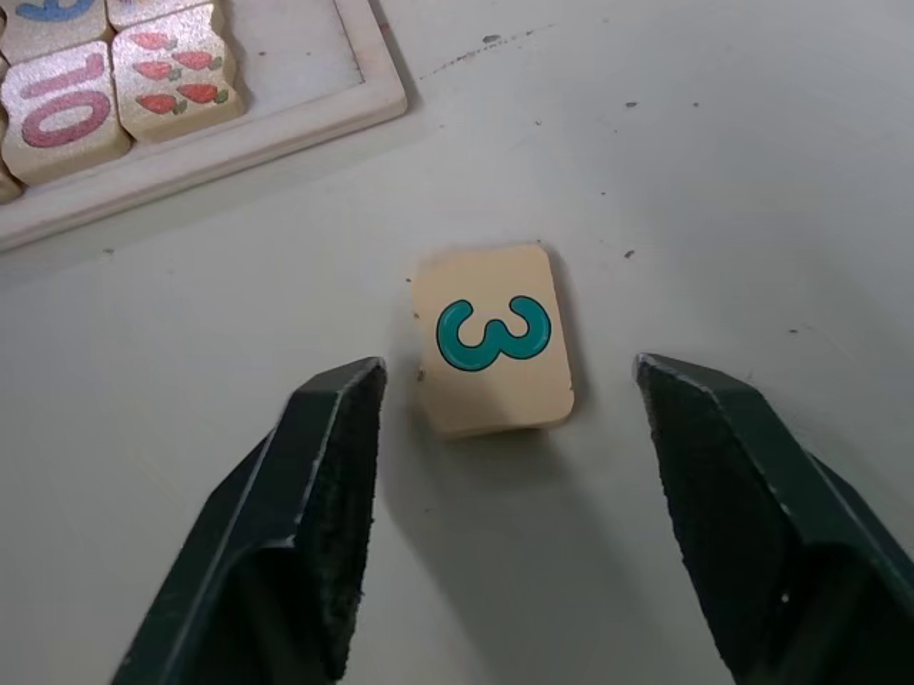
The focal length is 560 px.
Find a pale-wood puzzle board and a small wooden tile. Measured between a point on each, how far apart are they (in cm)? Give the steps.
Pale-wood puzzle board: at (319, 79), depth: about 13.5 cm
Small wooden tile: at (493, 374), depth: about 10.2 cm
Difference in the image plane: about 8.0 cm
Depth difference = 13.5 - 10.2 = 3.3 cm
Total distance = sqrt(difference in the image plane^2 + depth difference^2) = sqrt(8.0^2 + 3.3^2) = 8.7 cm
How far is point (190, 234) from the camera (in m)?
0.123
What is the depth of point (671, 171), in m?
0.119
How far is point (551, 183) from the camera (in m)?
0.120
